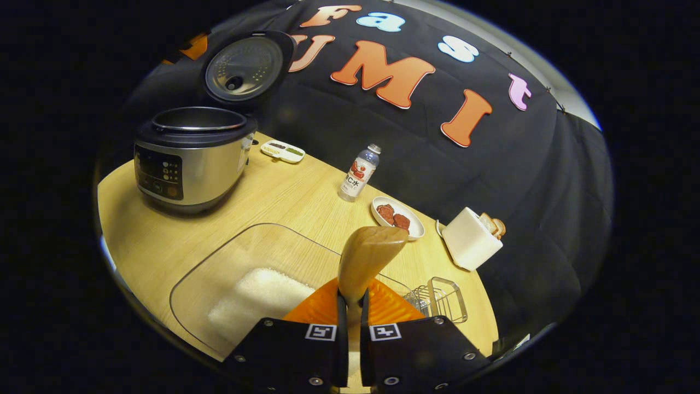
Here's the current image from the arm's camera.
Question: which is nearer, the small white tray located at <283, 150> or the drink bottle located at <358, 173>
Answer in a sentence.
Answer: The closer one is the drink bottle.

Question: Checking: how far is the spot at pixel <319, 130> from my camera right now in centimeters? Tell me briefly.
Answer: 69.2 cm or so.

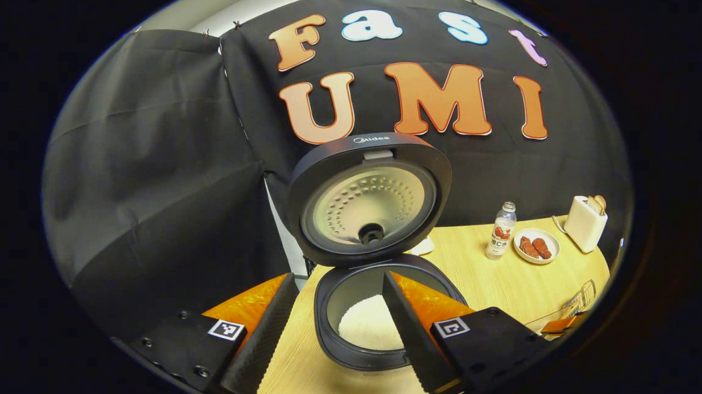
Question: which is nearer, the spot at pixel <273, 254> or the upright lid located at <371, 198>
Answer in a sentence.
Answer: The closer one is the upright lid located at <371, 198>.

Question: Checking: how far is the spot at pixel <423, 73> from my camera right now in centimeters? Tell me briefly.
Answer: 50.2 cm or so.

